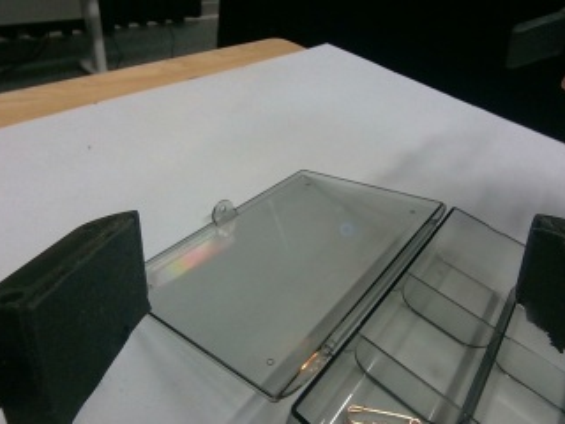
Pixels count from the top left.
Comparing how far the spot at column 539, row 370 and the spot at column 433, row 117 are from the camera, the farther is the spot at column 433, row 117.
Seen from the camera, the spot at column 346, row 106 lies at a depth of 0.453 metres.
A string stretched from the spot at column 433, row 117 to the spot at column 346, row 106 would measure 0.114 metres.
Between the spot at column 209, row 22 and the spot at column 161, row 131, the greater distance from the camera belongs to the spot at column 209, row 22.
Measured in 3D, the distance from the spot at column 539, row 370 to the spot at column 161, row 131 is 0.336 metres.
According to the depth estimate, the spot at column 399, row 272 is 0.204 metres from the camera.
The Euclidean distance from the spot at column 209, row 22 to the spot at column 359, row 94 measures 2.335 metres.
